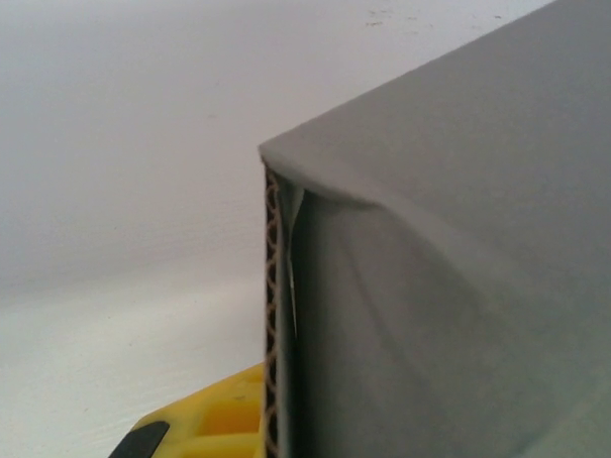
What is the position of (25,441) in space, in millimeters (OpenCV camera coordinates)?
(-128, 97, 177)

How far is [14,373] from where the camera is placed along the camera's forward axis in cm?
18.2

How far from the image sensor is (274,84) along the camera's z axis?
0.271 metres

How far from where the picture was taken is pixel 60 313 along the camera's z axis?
195mm

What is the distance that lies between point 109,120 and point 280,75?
11.6 centimetres

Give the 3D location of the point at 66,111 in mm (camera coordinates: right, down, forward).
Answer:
(-137, -67, 222)

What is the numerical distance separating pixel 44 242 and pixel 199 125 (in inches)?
4.29

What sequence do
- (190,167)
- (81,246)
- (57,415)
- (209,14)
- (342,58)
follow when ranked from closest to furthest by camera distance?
1. (57,415)
2. (81,246)
3. (190,167)
4. (209,14)
5. (342,58)

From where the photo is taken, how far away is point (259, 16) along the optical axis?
0.925ft

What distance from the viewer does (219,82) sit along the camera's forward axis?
0.258 meters

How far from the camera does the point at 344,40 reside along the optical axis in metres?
0.301

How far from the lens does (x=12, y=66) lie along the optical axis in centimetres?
21.9

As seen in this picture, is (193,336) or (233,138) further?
(233,138)

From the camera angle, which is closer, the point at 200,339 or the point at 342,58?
the point at 200,339

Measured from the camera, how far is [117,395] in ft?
0.632

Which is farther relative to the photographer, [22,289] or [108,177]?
[108,177]

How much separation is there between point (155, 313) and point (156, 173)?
81 mm

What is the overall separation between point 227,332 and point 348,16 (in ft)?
0.830

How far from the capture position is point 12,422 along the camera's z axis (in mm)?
177

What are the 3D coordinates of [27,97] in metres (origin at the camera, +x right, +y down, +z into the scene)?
(-0.156, -0.074, 0.217)

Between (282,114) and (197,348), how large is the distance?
0.517ft

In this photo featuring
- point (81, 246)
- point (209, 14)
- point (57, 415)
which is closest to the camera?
point (57, 415)

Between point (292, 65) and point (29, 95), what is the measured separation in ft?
0.538
